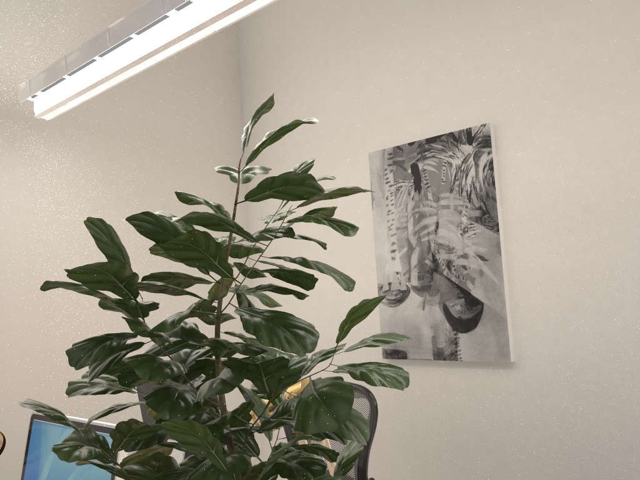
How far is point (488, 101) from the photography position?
9.26 ft

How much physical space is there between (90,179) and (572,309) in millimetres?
2543

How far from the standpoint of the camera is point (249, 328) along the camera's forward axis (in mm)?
675

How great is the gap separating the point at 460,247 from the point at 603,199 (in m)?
0.69

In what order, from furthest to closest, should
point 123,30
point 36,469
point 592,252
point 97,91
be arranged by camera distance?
1. point 592,252
2. point 97,91
3. point 123,30
4. point 36,469

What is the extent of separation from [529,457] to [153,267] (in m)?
2.26

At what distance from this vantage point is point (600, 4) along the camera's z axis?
8.22 feet

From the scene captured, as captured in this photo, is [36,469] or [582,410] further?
[582,410]

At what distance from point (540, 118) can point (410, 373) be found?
148 centimetres

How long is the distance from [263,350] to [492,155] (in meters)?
2.35

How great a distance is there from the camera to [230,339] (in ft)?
12.1

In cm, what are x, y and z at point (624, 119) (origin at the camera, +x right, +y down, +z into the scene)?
(133, -57, 243)

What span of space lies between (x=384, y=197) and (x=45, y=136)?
1.82 metres

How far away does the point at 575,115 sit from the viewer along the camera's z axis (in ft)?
8.39

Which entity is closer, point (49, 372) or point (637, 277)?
point (637, 277)

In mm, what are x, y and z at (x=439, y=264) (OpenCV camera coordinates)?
(627, 82, 2916)

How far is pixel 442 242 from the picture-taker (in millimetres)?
2906

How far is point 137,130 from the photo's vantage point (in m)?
3.29

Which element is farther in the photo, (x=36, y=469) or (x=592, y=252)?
(x=592, y=252)

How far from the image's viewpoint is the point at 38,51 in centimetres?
287

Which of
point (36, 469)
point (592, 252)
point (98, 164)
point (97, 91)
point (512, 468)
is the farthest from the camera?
point (98, 164)

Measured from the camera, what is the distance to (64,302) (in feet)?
9.32

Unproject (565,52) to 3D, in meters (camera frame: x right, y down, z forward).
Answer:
(1.15, -0.92, 2.59)
